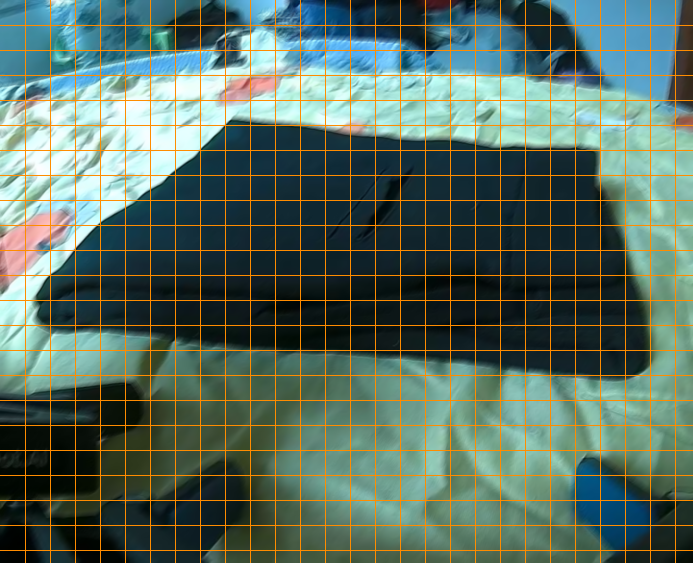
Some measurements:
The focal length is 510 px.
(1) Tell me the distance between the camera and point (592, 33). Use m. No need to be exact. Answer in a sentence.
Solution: It's about 2.01 m away.
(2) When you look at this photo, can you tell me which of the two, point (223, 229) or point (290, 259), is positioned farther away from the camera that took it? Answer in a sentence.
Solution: It would be point (223, 229).
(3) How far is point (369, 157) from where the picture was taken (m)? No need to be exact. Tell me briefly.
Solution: Somewhere near 0.30 m.
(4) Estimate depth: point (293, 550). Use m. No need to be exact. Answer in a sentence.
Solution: It's roughly 0.13 m from the lens.
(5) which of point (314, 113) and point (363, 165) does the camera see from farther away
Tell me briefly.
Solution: Probably point (314, 113).
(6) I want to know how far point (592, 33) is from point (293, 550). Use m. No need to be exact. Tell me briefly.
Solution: ~2.54 m
